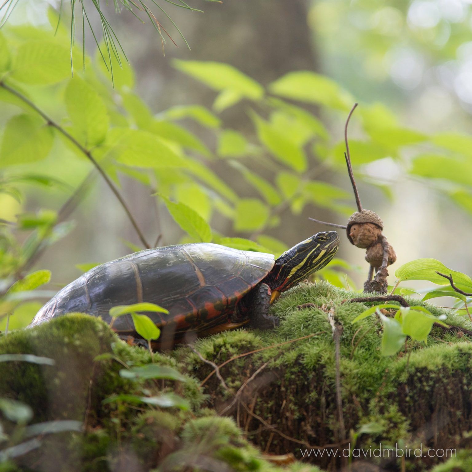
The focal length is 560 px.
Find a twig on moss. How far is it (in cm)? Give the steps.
Pixel: (338, 360)
Opposite edges: (333, 306), (341, 439)
Span in pixels = √((341 - 333)² + (439 - 306)²) = 133 px
Physical span ≈ 6.2 cm
Depth = focal length × physical span / span in pixels = 560 × 6.2 / 133 = 26.1 cm
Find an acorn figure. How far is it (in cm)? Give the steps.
Pixel: (367, 235)
Opposite edges: (351, 110), (383, 293)
Span in pixels = √((383 - 351)² + (293 - 110)²) = 186 px
Physical span ≈ 10.4 cm
Depth = focal length × physical span / span in pixels = 560 × 10.4 / 186 = 31.3 cm
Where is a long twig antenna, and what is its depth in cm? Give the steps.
Pixel: (348, 161)
Opposite edges: (354, 103), (359, 211)
Span in pixels = √((359 - 354)² + (211 - 103)²) = 108 px
Physical span ≈ 6.0 cm
Depth = focal length × physical span / span in pixels = 560 × 6.0 / 108 = 31.1 cm
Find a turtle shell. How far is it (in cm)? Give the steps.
Pixel: (165, 286)
Opposite edges: (37, 314), (269, 271)
Span in pixels = √((269 - 37)² + (314 - 271)²) = 236 px
Physical span ≈ 12.6 cm
Depth = focal length × physical span / span in pixels = 560 × 12.6 / 236 = 29.9 cm
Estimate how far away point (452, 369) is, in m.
0.251
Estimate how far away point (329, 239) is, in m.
0.337
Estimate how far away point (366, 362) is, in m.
0.261
